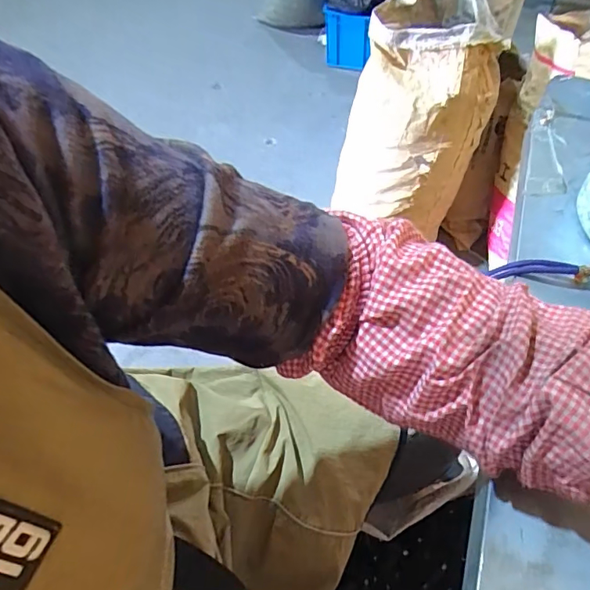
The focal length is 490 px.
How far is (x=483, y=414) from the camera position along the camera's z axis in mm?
257

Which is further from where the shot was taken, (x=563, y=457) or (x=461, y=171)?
(x=461, y=171)

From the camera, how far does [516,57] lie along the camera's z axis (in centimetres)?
137.4

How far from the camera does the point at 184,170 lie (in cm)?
23.7

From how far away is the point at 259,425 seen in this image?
0.49m

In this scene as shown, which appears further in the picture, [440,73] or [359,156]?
[359,156]

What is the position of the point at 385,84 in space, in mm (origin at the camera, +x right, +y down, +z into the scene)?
(208, -462, 1114)

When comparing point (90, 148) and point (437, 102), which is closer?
point (90, 148)

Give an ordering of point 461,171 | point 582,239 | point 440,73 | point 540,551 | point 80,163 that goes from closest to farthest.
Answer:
point 80,163
point 540,551
point 582,239
point 440,73
point 461,171

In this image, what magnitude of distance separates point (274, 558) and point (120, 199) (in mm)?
413

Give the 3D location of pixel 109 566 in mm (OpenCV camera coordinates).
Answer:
(-86, 129, 232)

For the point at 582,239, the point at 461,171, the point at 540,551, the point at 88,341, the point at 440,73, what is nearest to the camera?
the point at 88,341

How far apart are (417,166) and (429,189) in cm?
8.5

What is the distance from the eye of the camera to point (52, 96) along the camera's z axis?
0.20 meters

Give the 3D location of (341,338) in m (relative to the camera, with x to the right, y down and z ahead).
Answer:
(0.030, 0.027, 0.295)

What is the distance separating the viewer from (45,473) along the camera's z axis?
20.9cm

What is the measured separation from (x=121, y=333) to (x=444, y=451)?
441 mm

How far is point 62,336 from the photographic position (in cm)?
20.8

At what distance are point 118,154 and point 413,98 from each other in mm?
1037

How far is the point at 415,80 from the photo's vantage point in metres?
1.11

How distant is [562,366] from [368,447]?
0.29 metres

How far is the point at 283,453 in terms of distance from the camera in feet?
1.61

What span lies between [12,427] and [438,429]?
222mm
